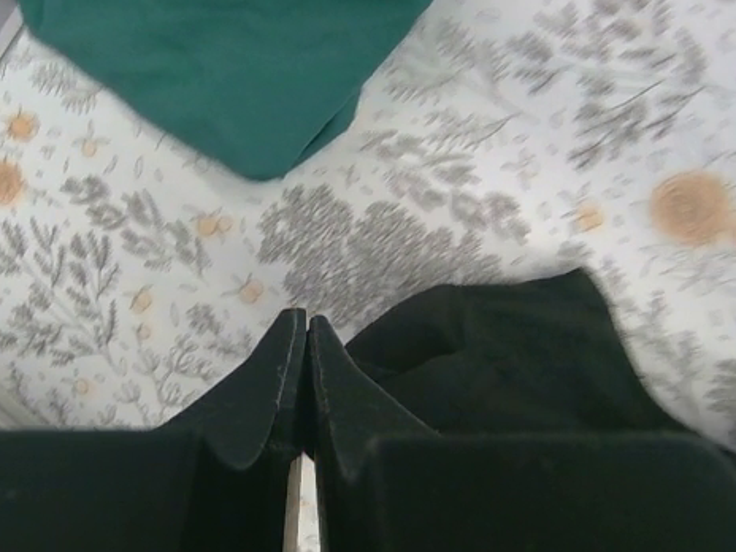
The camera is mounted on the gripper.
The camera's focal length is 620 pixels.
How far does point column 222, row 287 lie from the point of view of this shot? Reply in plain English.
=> 36.5 cm.
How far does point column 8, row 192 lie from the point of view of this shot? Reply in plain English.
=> 36.9 cm.
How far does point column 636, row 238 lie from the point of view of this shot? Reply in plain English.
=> 34.9 cm.
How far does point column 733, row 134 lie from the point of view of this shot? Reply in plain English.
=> 34.2 cm.
